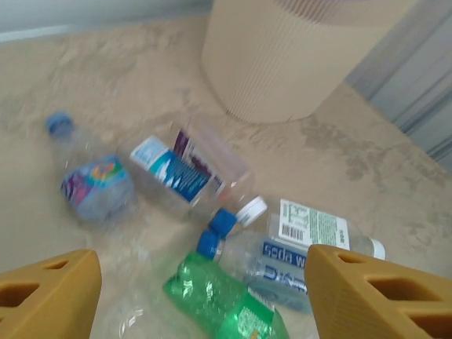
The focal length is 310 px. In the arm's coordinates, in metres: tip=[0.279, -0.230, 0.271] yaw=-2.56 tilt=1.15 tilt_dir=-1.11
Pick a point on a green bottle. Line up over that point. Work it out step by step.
Green bottle: at (222, 305)
Where the gripper would land: below the image
Gap right in the image ≈ 0.079 m
Gap up in the image ≈ 0.032 m
Image right, in the arm's axes = (cos(yaw), sin(yaw)) = (cos(-2.56), sin(-2.56)) = (-0.836, -0.549)
Image up, in the arm's axes = (-sin(yaw), cos(yaw)) = (0.549, -0.836)
Move = gap right · image right + gap up · image up = 0.079 · (-0.836, -0.549) + 0.032 · (0.549, -0.836) = (-0.048, -0.070) m
New position = tip + move = (0.279, -0.230) + (-0.048, -0.070) = (0.231, -0.300) m
Distance to move = √((-0.048)² + (-0.070)²) = 0.085 m
Lined up already (within 0.02 m)? 0.085 ≥ 0.02, so no
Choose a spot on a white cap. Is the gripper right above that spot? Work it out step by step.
White cap: at (249, 213)
Where the gripper would land: below the image
Gap right in the image ≈ 0.117 m
Gap up in the image ≈ 0.135 m
Image right, in the arm's axes = (cos(yaw), sin(yaw)) = (cos(-2.56), sin(-2.56)) = (-0.836, -0.549)
Image up, in the arm's axes = (-sin(yaw), cos(yaw)) = (0.549, -0.836)
Move = gap right · image right + gap up · image up = 0.117 · (-0.836, -0.549) + 0.135 · (0.549, -0.836) = (-0.024, -0.177) m
New position = tip + move = (0.279, -0.230) + (-0.024, -0.177) = (0.255, -0.407) m
Distance to move = √((-0.024)² + (-0.177)²) = 0.179 m
Lined up (within 0.02 m)? 0.179 ≥ 0.02, so no
